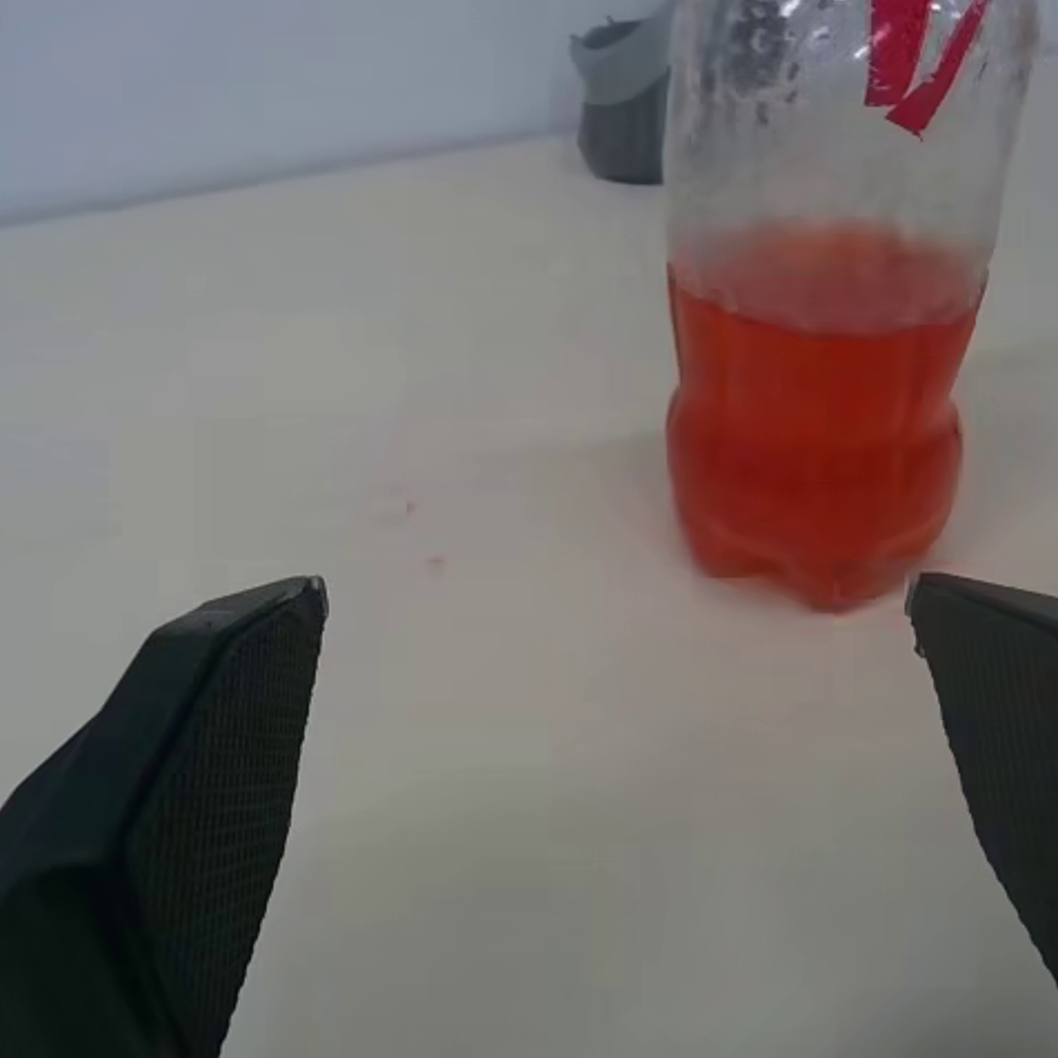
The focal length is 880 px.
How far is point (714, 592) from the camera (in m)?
0.209
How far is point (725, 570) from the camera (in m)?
0.210
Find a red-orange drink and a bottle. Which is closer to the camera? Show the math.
Red-orange drink: at (823, 336), depth ~ 16.5 cm
Bottle: at (843, 123), depth ~ 14.3 cm
Comparison: 14.3 < 16.5
Closer: bottle
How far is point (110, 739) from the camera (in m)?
0.065
